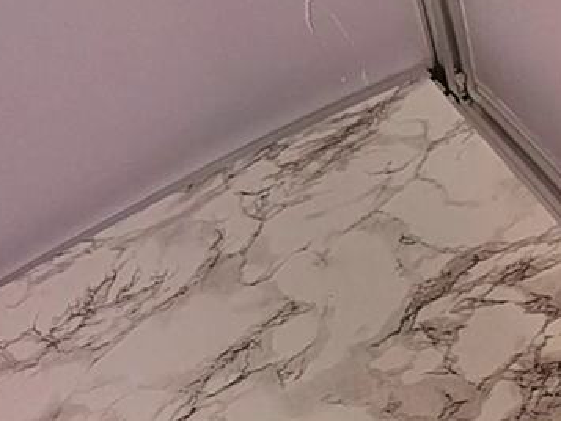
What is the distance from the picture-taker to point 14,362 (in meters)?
0.429

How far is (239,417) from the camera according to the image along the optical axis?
314mm

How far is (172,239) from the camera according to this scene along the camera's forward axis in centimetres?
45.0

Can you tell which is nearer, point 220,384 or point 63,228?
point 220,384

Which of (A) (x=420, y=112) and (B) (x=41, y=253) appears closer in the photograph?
(A) (x=420, y=112)

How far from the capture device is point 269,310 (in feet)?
1.184

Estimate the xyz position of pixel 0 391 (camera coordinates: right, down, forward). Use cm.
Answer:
(-24.7, 15.3, 41.2)

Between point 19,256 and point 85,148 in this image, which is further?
point 19,256

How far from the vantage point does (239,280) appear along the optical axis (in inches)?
15.33

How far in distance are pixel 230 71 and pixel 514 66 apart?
243 mm

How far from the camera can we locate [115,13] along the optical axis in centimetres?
41.5

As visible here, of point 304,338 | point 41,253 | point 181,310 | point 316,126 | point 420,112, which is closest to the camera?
point 304,338

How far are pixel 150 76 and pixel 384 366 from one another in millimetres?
312

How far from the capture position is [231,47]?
45.7 cm

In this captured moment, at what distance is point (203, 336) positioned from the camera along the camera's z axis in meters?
0.368

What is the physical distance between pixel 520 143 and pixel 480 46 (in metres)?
0.109

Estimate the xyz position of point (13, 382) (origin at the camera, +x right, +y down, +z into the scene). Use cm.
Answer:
(-23.3, 14.3, 41.3)

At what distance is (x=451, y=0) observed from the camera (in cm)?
43.7

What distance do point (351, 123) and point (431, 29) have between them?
120mm

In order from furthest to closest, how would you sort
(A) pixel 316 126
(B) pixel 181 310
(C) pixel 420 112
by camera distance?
(A) pixel 316 126 > (C) pixel 420 112 > (B) pixel 181 310

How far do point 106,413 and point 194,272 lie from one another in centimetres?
12.7

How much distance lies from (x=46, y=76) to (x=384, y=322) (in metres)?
0.343

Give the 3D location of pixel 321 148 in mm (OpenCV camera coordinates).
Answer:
(34, -52, 454)
